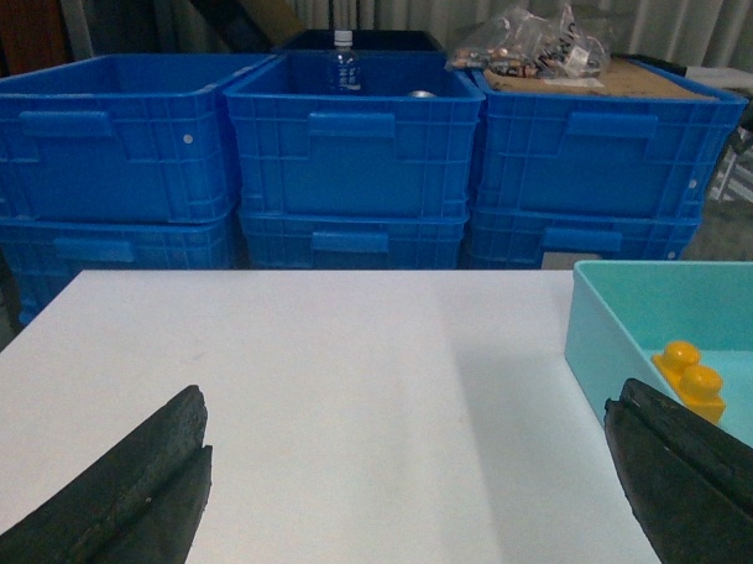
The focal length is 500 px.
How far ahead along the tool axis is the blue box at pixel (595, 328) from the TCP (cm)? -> 26.3 cm.
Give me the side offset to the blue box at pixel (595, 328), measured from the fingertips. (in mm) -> 182 mm right.
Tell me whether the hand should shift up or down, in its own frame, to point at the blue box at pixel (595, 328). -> Down.
